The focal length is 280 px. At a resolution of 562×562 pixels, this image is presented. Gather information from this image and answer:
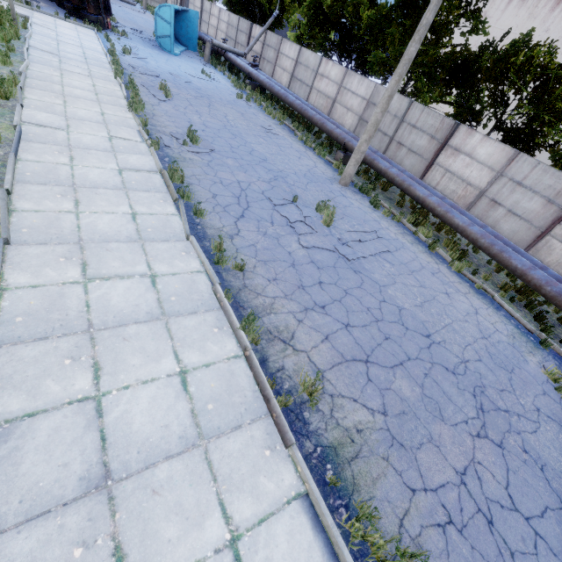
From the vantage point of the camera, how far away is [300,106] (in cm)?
1714

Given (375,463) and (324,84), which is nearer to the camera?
(375,463)

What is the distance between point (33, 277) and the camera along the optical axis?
430cm

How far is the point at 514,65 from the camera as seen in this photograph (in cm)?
1327

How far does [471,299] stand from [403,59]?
8.45m

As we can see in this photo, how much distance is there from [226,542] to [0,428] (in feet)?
8.60

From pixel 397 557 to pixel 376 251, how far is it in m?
7.14

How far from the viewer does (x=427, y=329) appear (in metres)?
6.81

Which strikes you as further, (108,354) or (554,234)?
(554,234)

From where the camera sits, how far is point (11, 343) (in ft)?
11.6

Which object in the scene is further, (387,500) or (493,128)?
(493,128)

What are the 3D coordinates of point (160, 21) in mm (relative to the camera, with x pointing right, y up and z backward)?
(-8668, 18627, -20172)

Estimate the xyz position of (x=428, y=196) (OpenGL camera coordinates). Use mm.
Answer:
(6039, 3459, -11469)

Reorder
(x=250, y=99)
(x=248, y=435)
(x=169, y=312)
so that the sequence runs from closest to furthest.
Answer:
(x=248, y=435) → (x=169, y=312) → (x=250, y=99)

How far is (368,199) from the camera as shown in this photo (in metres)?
12.4

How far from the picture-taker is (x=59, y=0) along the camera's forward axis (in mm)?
19594

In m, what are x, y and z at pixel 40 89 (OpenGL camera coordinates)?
(-7.86, 6.28, -9.20)

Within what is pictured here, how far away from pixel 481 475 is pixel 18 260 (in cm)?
808

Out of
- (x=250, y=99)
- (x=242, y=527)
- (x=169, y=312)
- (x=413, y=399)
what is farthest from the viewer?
(x=250, y=99)

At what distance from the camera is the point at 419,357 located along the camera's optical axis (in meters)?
5.98

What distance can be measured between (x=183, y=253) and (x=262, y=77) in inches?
792

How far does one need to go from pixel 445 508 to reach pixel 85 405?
492 centimetres

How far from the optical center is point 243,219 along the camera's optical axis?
24.9ft
